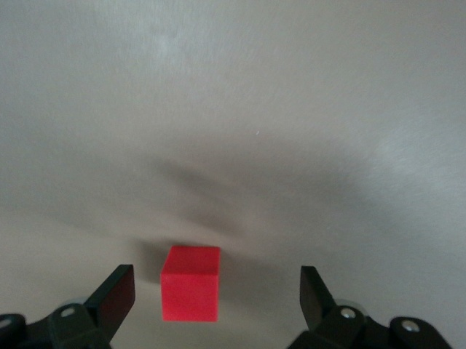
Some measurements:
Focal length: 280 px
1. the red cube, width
The true width of the red cube is 3.3 cm.
